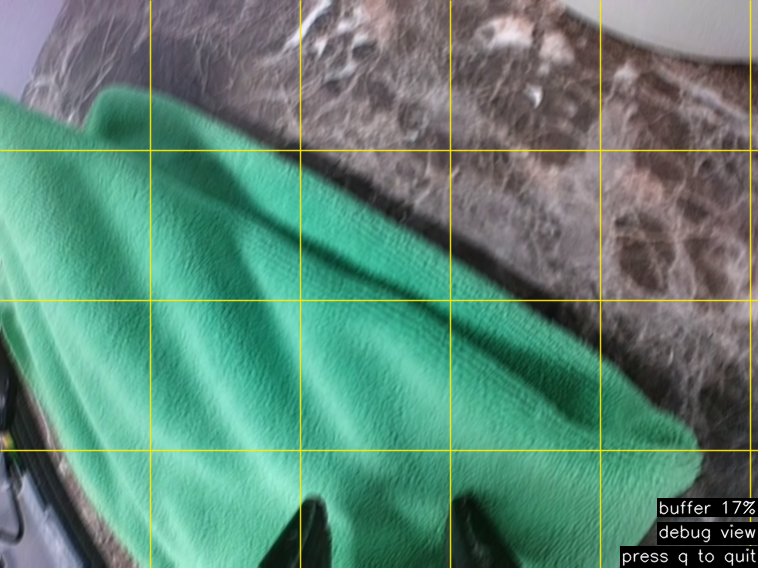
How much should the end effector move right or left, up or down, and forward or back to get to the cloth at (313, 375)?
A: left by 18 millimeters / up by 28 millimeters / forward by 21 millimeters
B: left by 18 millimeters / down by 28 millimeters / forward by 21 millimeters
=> A
